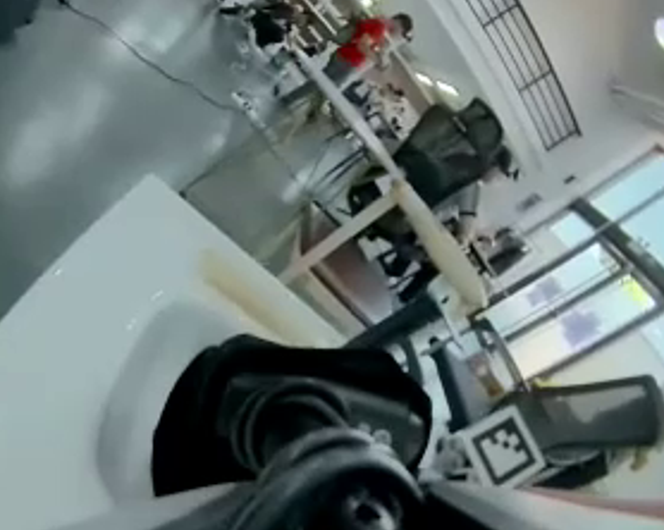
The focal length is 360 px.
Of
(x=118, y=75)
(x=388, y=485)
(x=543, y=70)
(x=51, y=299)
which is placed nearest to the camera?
(x=388, y=485)

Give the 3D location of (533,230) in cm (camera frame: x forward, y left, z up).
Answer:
(559.0, -335.0, 63.4)

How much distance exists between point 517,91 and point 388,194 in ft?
20.67

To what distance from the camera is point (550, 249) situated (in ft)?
16.98

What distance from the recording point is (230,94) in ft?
8.47

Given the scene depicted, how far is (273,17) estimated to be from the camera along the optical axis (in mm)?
4263

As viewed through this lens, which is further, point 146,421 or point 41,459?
point 146,421

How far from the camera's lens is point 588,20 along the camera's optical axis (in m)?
4.59

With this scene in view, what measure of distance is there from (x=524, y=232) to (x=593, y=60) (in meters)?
3.29

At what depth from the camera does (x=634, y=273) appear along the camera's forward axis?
13.196 ft

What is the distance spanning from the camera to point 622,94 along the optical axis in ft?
16.98

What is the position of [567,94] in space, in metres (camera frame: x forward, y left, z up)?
(5.456, -4.064, 3.084)

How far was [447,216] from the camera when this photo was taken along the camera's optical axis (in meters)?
1.91

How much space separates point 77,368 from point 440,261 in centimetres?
65.9

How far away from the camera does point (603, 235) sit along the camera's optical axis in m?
4.66

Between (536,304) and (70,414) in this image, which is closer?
(70,414)

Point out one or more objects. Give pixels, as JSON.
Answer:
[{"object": "bag", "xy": [187, 418]}]

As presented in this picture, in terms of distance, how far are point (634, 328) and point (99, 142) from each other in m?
5.32
